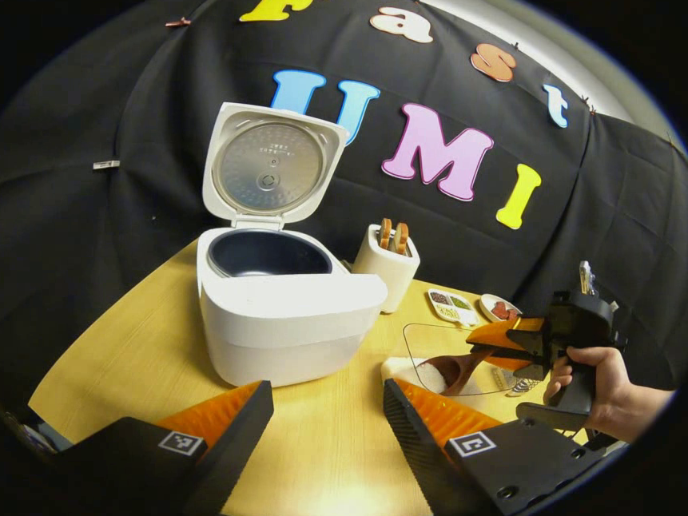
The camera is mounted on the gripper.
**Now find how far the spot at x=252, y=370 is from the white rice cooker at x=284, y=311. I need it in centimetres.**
roughly 11.1 cm

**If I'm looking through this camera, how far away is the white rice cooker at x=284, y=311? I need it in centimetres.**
roughly 23.6 cm

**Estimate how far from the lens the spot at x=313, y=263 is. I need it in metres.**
roughly 0.459 m

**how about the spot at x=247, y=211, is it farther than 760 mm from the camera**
no

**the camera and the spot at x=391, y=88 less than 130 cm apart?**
yes

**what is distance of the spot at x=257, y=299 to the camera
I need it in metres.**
roughly 0.236 m

